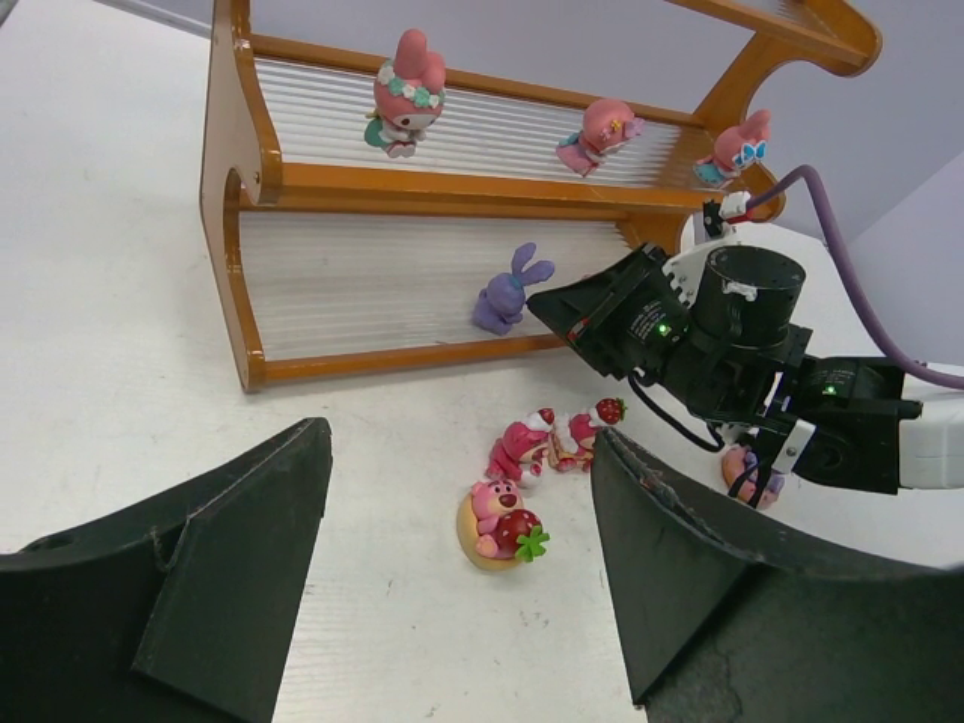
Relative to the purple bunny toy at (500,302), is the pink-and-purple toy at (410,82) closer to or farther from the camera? Closer
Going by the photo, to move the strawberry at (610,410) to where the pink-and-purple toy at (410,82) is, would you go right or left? Left
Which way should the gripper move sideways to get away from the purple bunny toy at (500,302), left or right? Left
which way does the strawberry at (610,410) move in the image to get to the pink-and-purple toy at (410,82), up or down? Up
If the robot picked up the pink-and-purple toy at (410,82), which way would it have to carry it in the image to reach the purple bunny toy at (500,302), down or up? Down
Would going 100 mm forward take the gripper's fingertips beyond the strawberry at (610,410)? No
